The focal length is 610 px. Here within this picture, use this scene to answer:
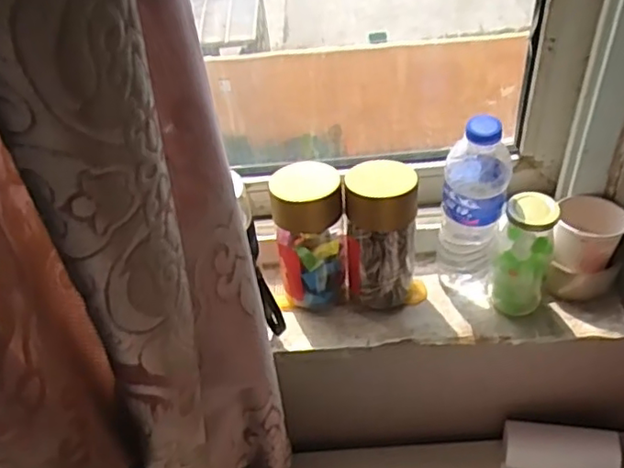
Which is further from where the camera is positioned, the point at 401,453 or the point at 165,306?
the point at 401,453

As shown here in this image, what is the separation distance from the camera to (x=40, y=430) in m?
0.49

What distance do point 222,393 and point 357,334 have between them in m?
0.20

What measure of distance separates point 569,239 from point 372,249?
0.20 metres

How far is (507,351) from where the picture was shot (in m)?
0.64

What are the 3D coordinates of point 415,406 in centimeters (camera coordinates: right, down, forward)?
(11.9, 19.9, 71.1)

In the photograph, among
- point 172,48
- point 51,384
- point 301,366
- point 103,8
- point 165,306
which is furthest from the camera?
point 301,366

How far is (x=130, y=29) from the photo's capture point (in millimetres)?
271

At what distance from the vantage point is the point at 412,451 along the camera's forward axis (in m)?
0.75

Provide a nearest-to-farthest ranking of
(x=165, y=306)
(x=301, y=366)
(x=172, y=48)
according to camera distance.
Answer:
(x=172, y=48) → (x=165, y=306) → (x=301, y=366)

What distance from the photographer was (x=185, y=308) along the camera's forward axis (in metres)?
0.40

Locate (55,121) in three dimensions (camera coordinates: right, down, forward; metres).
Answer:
(-0.110, -0.048, 0.263)

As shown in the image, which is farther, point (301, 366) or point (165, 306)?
point (301, 366)

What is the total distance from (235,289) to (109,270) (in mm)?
128

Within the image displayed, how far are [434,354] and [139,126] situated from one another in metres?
0.45

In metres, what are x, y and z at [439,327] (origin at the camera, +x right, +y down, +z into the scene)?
(0.134, 0.098, 0.649)

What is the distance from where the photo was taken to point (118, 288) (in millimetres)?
340

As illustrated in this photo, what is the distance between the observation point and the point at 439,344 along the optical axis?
0.65 m

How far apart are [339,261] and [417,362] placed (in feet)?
0.45

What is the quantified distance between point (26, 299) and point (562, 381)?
560mm

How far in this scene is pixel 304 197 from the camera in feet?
1.99

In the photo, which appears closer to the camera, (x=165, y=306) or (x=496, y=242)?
(x=165, y=306)

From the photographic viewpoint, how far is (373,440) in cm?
74.8
